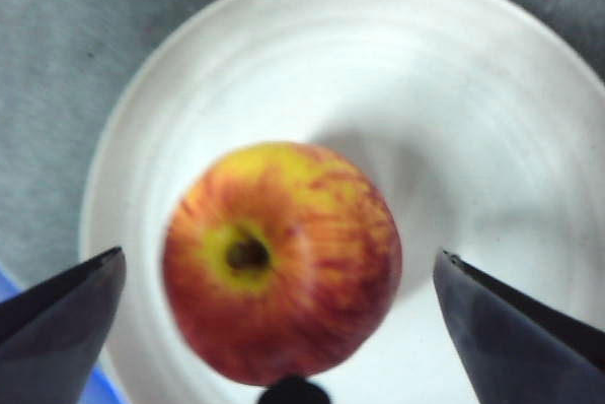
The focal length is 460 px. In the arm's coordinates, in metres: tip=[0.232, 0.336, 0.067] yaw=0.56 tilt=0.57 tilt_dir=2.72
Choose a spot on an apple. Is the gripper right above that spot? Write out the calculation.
Apple: pixel (282, 263)
Going straight down, the gripper lands at: (288, 259)
Offset right in the picture ≈ 0.004 m
Offset up in the picture ≈ 0.000 m
Picture right, in the arm's axes = (cos(yaw), sin(yaw)) = (cos(0.56), sin(0.56)) = (0.847, 0.531)
Picture up, in the arm's axes = (-sin(yaw), cos(yaw)) = (-0.531, 0.847)
Move = offset right × picture right + offset up × picture up = 0.004 × (0.847, 0.531) + 0.000 × (-0.531, 0.847) = (0.003, 0.002) m
Goal = tip + move = (0.232, 0.336) + (0.003, 0.002) = (0.235, 0.338) m
Distance to move = √(0.003² + 0.002²) = 0.004 m
Lined up (within 0.02 m)? 0.004 < 0.02, so yes
